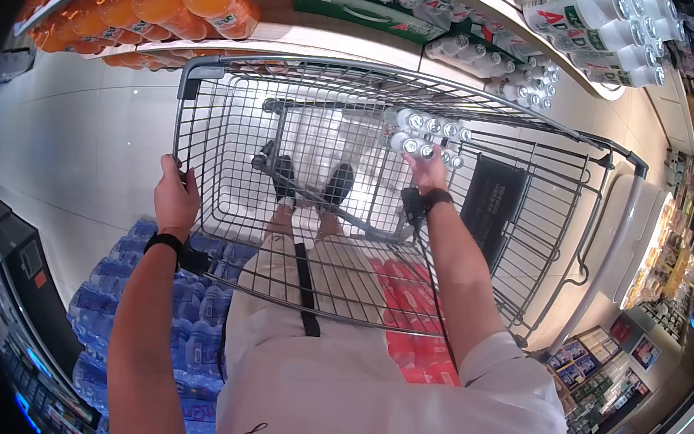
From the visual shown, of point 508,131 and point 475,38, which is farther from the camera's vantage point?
point 508,131

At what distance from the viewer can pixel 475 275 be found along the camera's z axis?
355mm

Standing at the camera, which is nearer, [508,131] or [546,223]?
[546,223]

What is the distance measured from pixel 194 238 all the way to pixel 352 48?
41.71 inches

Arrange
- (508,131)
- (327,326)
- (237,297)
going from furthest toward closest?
(508,131), (237,297), (327,326)

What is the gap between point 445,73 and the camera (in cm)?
57.7

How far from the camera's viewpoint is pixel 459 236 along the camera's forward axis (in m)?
0.405

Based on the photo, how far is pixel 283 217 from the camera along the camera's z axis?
1.158 meters

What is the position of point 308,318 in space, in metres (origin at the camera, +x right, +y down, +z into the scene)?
(-0.066, 0.169, 0.412)

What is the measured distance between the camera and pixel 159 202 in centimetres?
33.0

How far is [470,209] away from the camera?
23.45 inches

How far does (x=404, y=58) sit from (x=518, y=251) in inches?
20.91

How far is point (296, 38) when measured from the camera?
511mm

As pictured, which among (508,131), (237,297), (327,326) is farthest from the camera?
(508,131)

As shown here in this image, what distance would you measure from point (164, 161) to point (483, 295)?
514mm

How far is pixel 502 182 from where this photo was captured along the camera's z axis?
1.675 feet

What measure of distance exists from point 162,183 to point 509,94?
2.506ft

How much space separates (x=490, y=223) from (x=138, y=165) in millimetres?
1665

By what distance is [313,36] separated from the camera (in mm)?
511

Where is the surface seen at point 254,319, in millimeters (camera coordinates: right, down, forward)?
(-172, 187, 434)

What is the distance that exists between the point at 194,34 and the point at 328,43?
34.4cm

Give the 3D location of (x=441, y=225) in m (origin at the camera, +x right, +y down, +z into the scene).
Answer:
(0.161, 0.015, 0.428)
